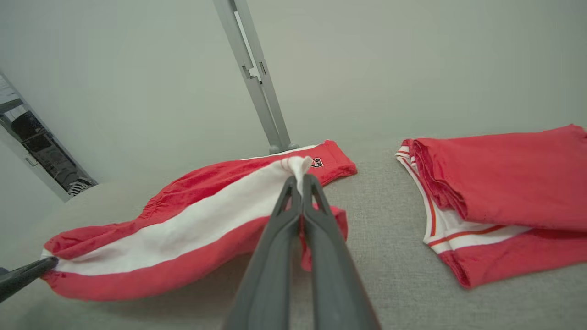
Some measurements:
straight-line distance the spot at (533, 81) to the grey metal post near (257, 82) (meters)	0.699
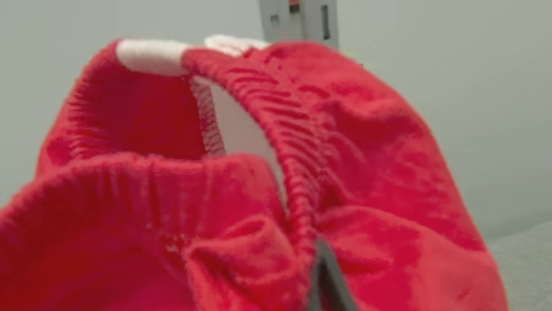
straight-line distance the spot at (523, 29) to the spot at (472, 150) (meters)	0.156
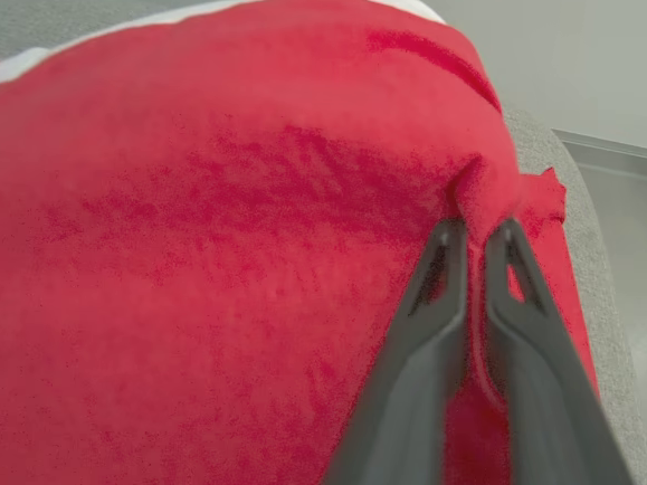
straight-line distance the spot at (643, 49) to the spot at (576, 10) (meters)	0.105
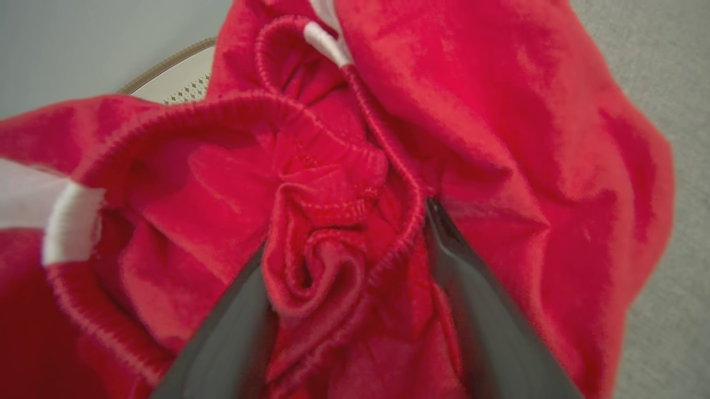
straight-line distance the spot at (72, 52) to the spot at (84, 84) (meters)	0.047
